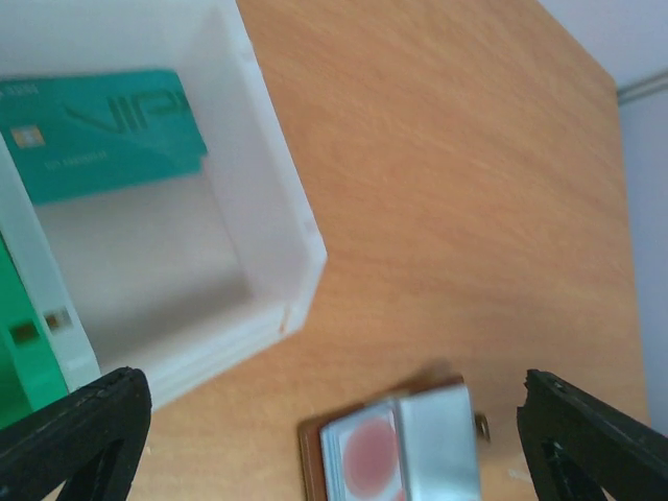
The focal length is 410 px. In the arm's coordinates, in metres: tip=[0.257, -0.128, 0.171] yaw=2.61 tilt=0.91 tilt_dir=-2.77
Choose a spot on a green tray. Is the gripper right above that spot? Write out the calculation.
Green tray: pixel (31, 376)
Where the gripper would land: (174, 363)
Offset right in the image ≈ -0.055 m
Offset up in the image ≈ -0.001 m
Image right, in the arm's axes = (cos(yaw), sin(yaw)) = (cos(2.61), sin(2.61)) = (-0.862, 0.507)
Image up, in the arm's axes = (-sin(yaw), cos(yaw)) = (-0.507, -0.862)
Move = offset right × image right + offset up × image up = -0.055 × (-0.862, 0.507) + (-0.001) × (-0.507, -0.862) = (0.048, -0.027) m
New position = tip + move = (0.257, -0.128) + (0.048, -0.027) = (0.305, -0.155) m
Distance to move = √(0.048² + (-0.027)²) = 0.055 m
Lined up (within 0.02 m)? 0.055 ≥ 0.02, so no
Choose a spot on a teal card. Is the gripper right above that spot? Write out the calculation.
Teal card: pixel (87, 135)
Where the gripper would land: (174, 363)
Offset right in the image ≈ -0.046 m
Offset up in the image ≈ 0.110 m
Image right, in the arm's axes = (cos(yaw), sin(yaw)) = (cos(2.61), sin(2.61)) = (-0.862, 0.507)
Image up, in the arm's axes = (-sin(yaw), cos(yaw)) = (-0.507, -0.862)
Move = offset right × image right + offset up × image up = -0.046 × (-0.862, 0.507) + 0.110 × (-0.507, -0.862) = (-0.016, -0.118) m
New position = tip + move = (0.257, -0.128) + (-0.016, -0.118) = (0.241, -0.246) m
Distance to move = √((-0.016)² + (-0.118)²) = 0.119 m
Lined up (within 0.02 m)? 0.119 ≥ 0.02, so no
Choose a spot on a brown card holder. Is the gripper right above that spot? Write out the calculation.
Brown card holder: pixel (436, 376)
Where the gripper would land: (174, 363)
Offset right in the image ≈ 0.237 m
Offset up in the image ≈ -0.021 m
Image right, in the arm's axes = (cos(yaw), sin(yaw)) = (cos(2.61), sin(2.61)) = (-0.862, 0.507)
Image up, in the arm's axes = (-sin(yaw), cos(yaw)) = (-0.507, -0.862)
Move = offset right × image right + offset up × image up = 0.237 × (-0.862, 0.507) + (-0.021) × (-0.507, -0.862) = (-0.194, 0.138) m
New position = tip + move = (0.257, -0.128) + (-0.194, 0.138) = (0.063, 0.010) m
Distance to move = √((-0.194)² + 0.138²) = 0.238 m
Lined up (within 0.02 m)? 0.238 ≥ 0.02, so no
